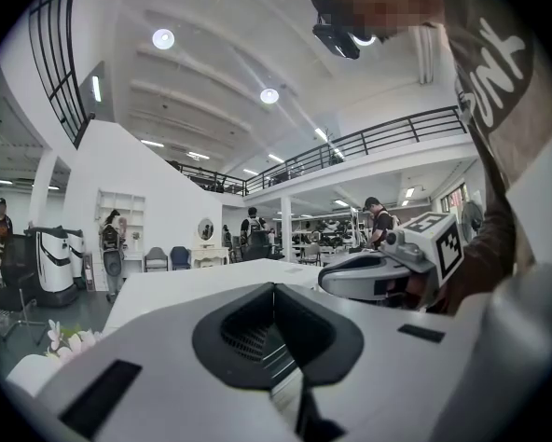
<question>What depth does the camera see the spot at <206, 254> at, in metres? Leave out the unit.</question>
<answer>3.205</answer>
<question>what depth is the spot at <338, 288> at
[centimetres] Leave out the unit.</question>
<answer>15.8</answer>
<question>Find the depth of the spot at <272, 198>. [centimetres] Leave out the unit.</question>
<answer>502.3</answer>
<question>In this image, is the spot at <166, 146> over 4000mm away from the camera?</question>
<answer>yes</answer>
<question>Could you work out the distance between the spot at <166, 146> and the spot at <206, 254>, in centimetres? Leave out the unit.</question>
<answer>621.6</answer>
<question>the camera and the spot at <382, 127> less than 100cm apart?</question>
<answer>no</answer>
